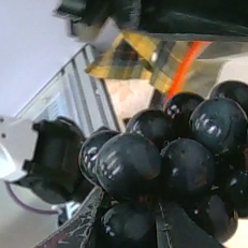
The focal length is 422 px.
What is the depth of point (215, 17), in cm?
17.2
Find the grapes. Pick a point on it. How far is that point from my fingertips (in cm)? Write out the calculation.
Where the fingertips would meet: at (135, 188), depth: about 14.9 cm
Grapes: at (189, 153), depth: about 12.5 cm
Forward = object depth - fingertip depth = 12.5 - 14.9 = -2.4 cm
Right of the fingertips: about 1.7 cm
Down from the fingertips: about -1.3 cm
Straight-line distance = sqrt(forward^2 + right^2 + down^2) = sqrt((-2.4)^2 + 1.7^2 + (-1.3)^2) = 3.2 cm
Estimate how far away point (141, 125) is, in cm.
14.3
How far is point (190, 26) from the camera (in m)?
0.176
